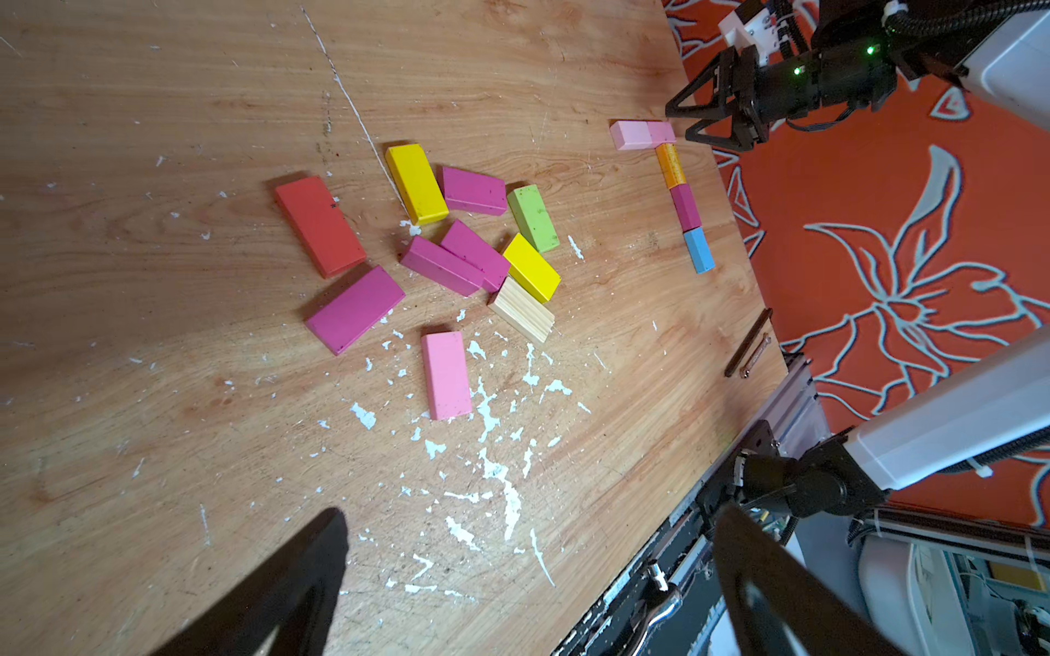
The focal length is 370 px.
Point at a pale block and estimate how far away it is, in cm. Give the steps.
Position in the image: (523, 310)
Endpoints: (499, 290), (550, 333)
Size in the image = sqrt((550 - 499)^2 + (333 - 290)^2) = 67 px
True size: about 5.9 cm
Distance from the camera = focal length * true size / size in the image = 370 * 5.9 / 67 = 32.6 cm
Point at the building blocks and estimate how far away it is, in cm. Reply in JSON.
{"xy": [443, 265], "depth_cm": 27.7}
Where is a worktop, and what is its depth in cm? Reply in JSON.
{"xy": [171, 113], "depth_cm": 22.3}
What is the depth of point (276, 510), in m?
0.217
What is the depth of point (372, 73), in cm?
30.0
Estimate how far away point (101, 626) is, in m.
0.174
